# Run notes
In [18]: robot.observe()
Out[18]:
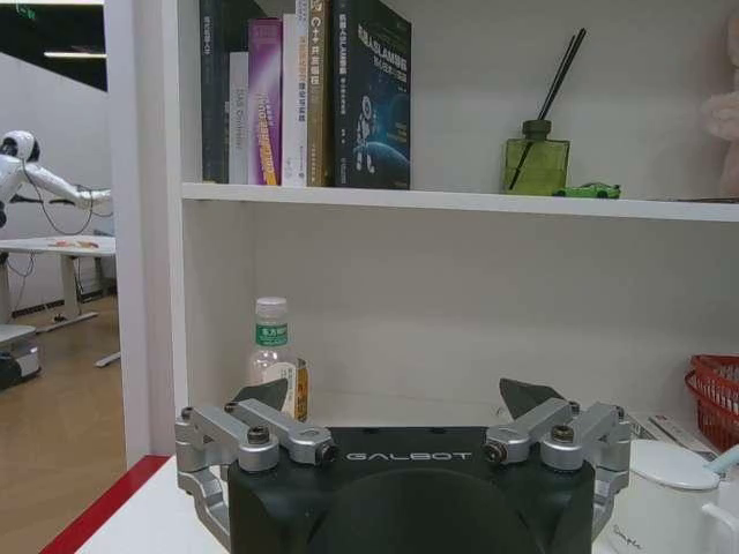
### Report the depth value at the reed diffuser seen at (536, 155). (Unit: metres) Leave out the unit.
0.67

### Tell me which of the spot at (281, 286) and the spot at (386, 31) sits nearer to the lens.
spot at (386, 31)

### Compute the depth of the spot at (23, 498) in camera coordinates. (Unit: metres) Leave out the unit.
1.64

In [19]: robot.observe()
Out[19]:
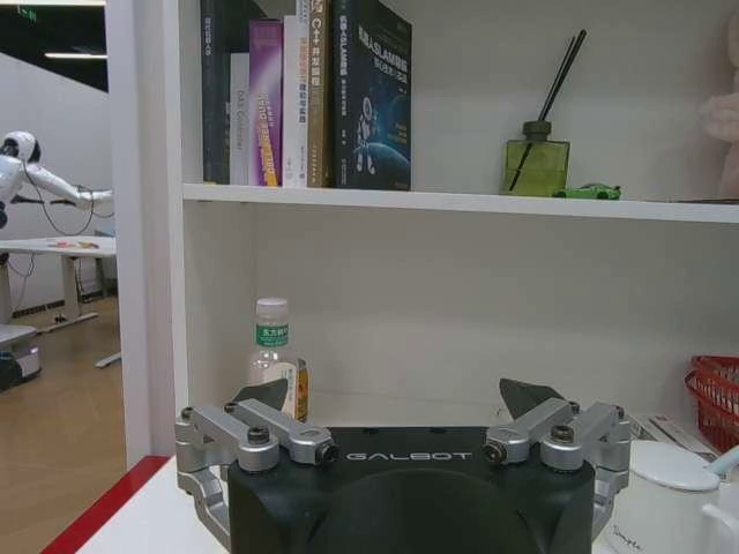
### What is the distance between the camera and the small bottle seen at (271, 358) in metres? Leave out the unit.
0.57

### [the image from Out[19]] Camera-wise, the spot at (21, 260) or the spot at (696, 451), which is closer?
spot at (696, 451)

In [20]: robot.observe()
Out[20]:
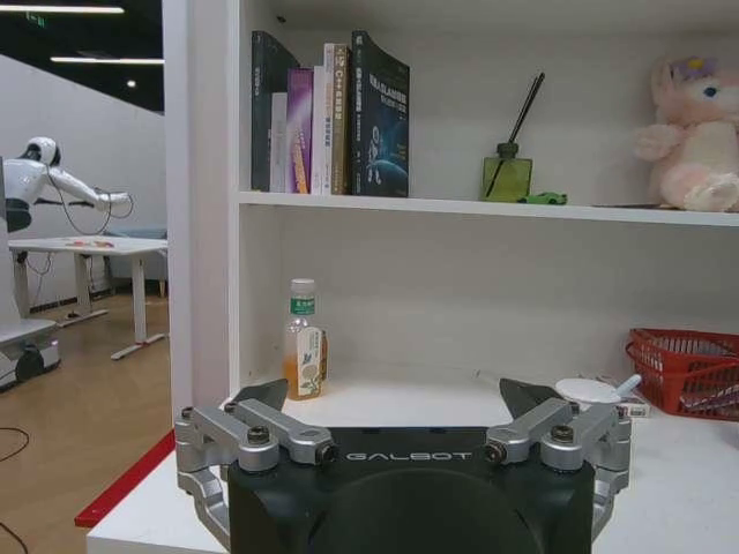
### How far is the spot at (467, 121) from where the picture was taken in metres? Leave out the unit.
0.88

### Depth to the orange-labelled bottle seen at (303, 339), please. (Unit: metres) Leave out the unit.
0.75

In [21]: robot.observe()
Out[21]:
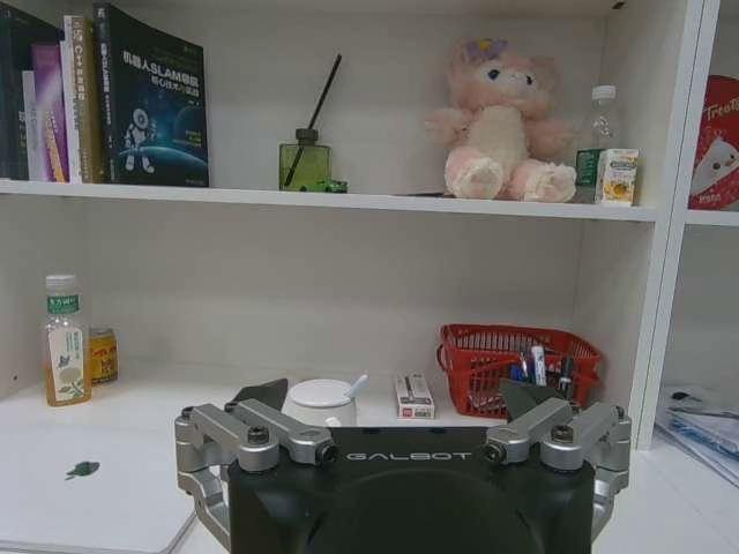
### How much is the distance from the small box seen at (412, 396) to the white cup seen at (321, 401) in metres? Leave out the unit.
0.25

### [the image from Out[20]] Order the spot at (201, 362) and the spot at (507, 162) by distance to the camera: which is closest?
spot at (507, 162)

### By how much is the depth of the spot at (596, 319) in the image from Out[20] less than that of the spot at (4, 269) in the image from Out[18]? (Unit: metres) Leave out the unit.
2.24

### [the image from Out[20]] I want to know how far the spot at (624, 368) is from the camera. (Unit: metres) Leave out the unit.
0.93

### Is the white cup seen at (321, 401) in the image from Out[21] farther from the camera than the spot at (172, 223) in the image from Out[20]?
No.

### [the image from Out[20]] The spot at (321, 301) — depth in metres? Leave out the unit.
0.97

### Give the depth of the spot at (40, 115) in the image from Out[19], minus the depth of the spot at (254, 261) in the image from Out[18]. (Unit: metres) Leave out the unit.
3.31

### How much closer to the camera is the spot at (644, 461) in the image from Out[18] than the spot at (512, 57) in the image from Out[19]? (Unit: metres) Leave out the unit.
0.25

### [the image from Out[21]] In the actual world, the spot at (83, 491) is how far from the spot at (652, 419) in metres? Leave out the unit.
0.73

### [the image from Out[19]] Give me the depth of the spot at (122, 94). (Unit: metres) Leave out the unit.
0.76

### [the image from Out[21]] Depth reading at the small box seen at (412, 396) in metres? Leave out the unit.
0.75

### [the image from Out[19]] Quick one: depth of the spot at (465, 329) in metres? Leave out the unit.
0.76

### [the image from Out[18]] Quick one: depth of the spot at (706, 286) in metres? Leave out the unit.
0.71

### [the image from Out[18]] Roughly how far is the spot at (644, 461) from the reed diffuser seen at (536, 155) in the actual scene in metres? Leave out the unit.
0.43

